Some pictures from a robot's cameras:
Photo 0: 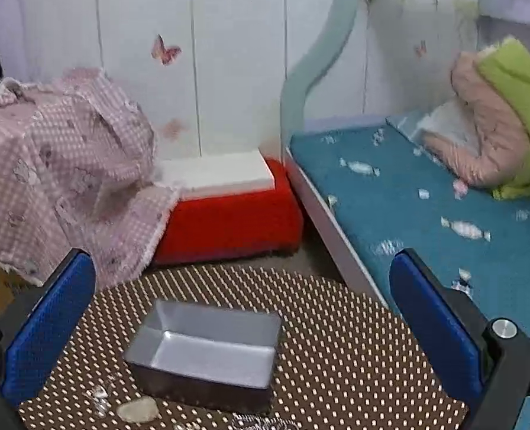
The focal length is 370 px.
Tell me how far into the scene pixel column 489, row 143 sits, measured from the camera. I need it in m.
1.112
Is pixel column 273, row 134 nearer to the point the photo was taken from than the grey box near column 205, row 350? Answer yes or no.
No
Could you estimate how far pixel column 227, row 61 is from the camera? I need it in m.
1.440
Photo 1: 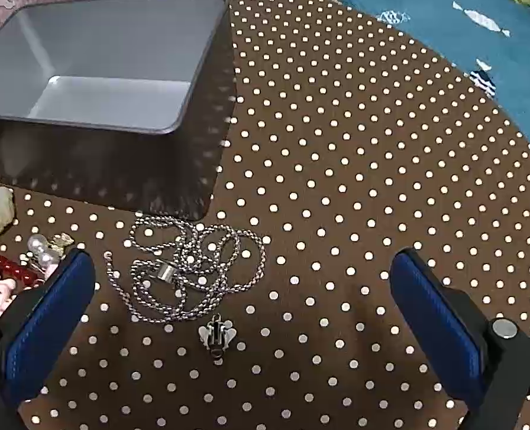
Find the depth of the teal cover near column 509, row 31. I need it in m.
0.699
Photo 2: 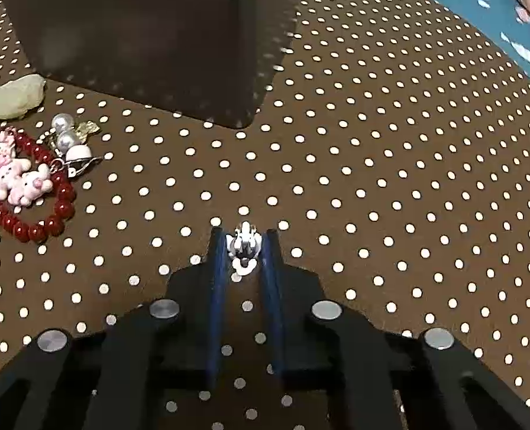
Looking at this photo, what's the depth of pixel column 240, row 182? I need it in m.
0.149
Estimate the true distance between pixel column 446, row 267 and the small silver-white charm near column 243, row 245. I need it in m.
0.082
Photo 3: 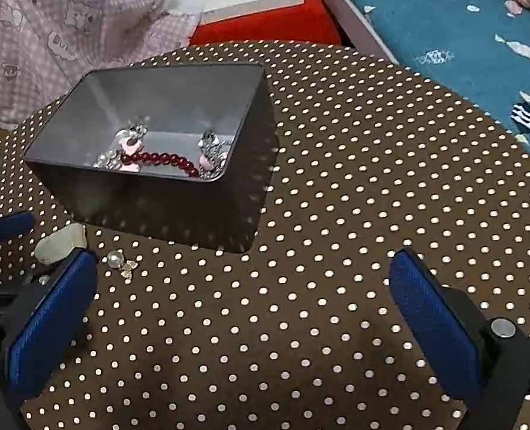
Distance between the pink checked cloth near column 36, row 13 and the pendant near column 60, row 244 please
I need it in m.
0.692
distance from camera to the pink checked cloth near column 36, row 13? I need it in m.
0.600
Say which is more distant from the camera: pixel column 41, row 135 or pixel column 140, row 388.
pixel column 41, row 135
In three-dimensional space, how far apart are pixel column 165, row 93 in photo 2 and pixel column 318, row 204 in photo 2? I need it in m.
0.084
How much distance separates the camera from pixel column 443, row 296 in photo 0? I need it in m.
0.086
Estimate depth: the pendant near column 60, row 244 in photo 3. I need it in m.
0.226
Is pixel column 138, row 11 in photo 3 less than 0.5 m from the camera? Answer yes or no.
No
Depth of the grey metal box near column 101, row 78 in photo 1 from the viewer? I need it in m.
0.220
